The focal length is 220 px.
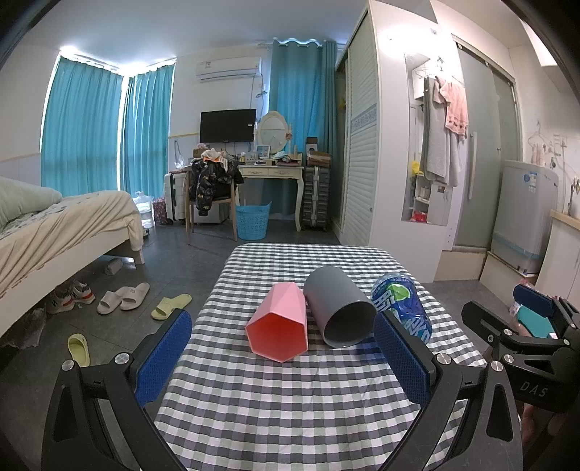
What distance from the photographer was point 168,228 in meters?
2.419

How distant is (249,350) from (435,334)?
0.259 metres

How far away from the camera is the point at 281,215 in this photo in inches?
110.65

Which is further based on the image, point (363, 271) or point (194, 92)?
point (194, 92)

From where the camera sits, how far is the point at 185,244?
6.465 feet

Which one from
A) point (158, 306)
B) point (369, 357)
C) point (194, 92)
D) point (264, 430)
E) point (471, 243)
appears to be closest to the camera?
point (264, 430)

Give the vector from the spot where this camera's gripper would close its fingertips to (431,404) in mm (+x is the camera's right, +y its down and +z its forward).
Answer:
(45, 12, -88)

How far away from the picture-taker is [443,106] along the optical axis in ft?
2.938

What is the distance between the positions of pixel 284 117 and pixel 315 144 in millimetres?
515

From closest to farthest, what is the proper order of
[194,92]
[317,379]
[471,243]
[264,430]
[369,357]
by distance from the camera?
1. [264,430]
2. [317,379]
3. [369,357]
4. [471,243]
5. [194,92]

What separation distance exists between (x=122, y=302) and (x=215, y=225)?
163.5 cm

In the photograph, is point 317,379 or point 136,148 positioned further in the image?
point 136,148

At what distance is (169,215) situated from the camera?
101.75 inches

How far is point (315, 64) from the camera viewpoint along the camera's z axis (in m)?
2.115

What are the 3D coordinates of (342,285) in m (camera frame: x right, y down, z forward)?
(0.074, 0.045, 0.263)

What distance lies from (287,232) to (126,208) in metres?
1.620

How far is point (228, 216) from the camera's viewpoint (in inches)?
107.03

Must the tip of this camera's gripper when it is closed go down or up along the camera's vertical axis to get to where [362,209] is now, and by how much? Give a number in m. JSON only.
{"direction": "up", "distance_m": 0.303}

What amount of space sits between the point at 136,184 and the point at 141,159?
1.354 feet

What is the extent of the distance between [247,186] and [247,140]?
1.933 ft

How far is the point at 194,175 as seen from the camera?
1.657 meters

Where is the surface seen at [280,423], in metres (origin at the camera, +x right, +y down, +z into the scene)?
(-0.001, 0.156, 0.154)

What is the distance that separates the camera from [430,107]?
3.052 feet

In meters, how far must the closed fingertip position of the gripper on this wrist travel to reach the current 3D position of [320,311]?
0.131

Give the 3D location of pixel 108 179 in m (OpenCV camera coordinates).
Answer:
(-2.660, -1.065, 2.533)

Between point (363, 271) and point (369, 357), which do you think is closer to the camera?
point (369, 357)

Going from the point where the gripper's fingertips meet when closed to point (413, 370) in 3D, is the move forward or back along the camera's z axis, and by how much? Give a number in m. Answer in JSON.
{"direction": "back", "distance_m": 0.065}
